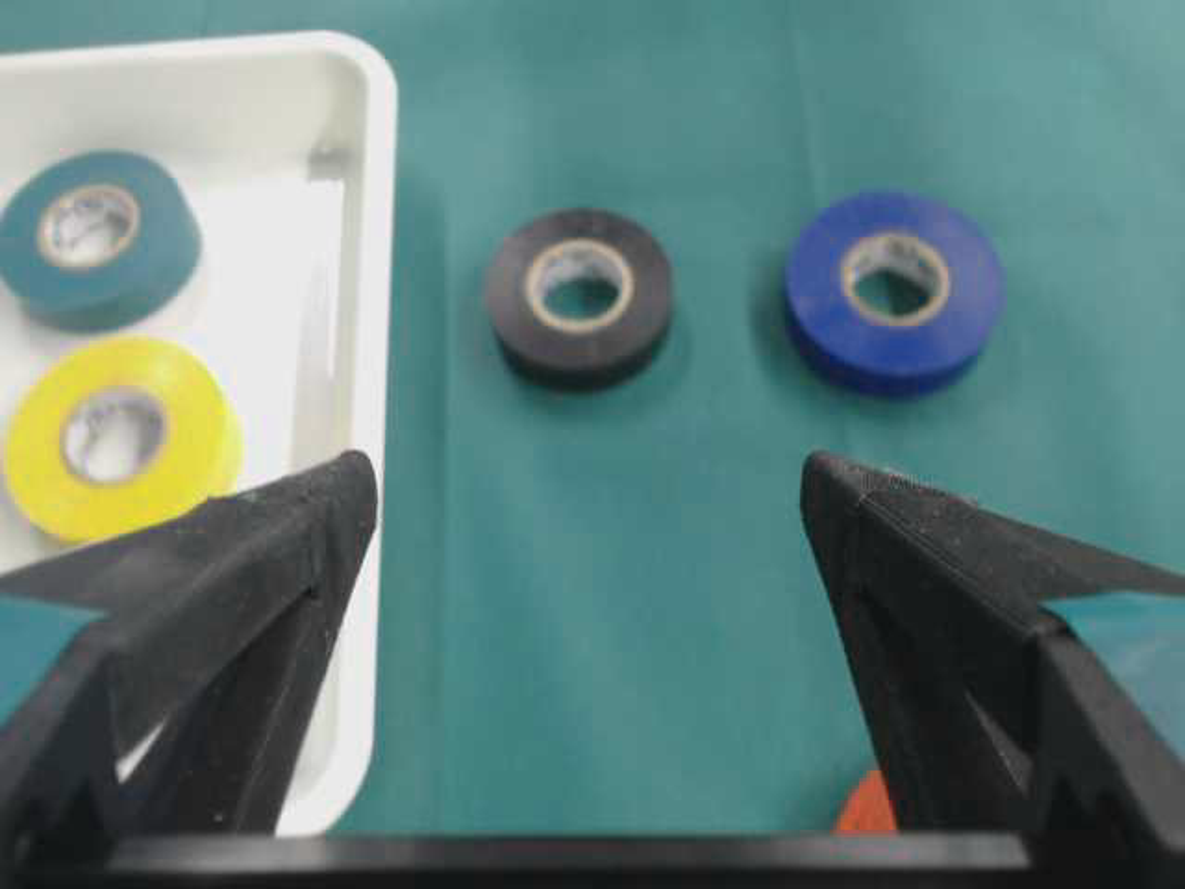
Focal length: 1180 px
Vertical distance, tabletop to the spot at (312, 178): 0.00 m
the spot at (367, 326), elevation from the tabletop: 0.04 m
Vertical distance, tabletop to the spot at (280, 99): 0.02 m
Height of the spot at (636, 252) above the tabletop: 0.02 m
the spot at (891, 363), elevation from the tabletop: 0.02 m
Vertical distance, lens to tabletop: 0.37 m
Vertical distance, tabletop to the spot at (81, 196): 0.02 m
